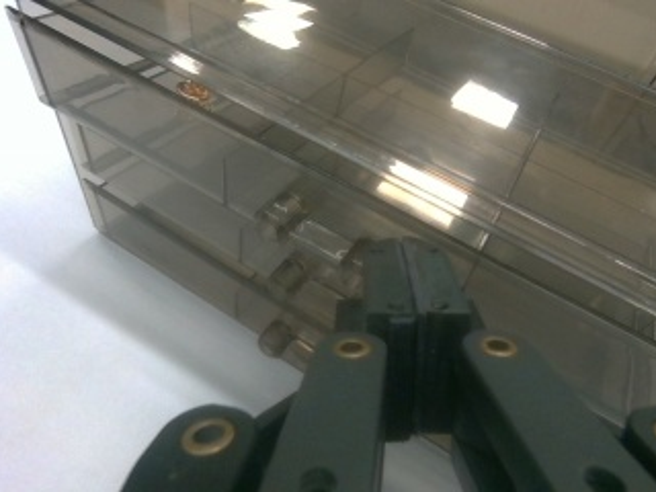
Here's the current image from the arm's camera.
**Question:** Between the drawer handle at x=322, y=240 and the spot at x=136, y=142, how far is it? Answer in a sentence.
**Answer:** The distance of the spot at x=136, y=142 from the drawer handle at x=322, y=240 is about 79 millimetres.

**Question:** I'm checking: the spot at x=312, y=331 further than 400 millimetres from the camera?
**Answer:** no

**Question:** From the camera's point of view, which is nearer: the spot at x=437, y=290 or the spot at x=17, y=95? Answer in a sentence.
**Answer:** Of the two, the spot at x=437, y=290 and the spot at x=17, y=95, the one nearest the camera is the spot at x=437, y=290.

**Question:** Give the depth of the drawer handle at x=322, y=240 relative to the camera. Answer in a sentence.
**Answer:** The distance from the camera to the drawer handle at x=322, y=240 is 126 millimetres.

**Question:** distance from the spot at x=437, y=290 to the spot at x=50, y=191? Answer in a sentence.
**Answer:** The spot at x=437, y=290 and the spot at x=50, y=191 are 216 millimetres apart.

